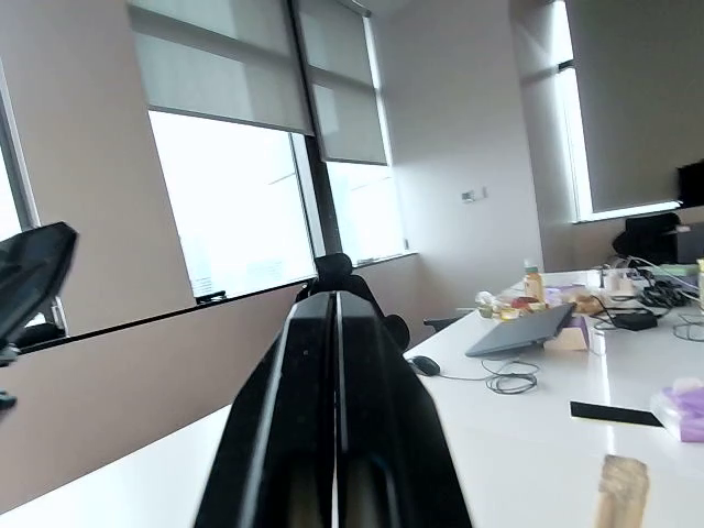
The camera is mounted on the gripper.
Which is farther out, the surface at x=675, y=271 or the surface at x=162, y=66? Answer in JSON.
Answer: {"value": "surface at x=162, y=66"}
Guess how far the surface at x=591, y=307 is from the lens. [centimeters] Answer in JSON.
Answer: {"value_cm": 107.0}
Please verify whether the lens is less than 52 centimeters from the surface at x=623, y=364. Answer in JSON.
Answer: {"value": false}
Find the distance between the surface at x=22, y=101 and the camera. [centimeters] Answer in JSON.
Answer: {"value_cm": 108.8}
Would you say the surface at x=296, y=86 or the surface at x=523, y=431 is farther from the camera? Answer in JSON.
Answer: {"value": "surface at x=296, y=86"}
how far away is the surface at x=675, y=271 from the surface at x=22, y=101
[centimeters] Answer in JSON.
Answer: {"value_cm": 223.4}
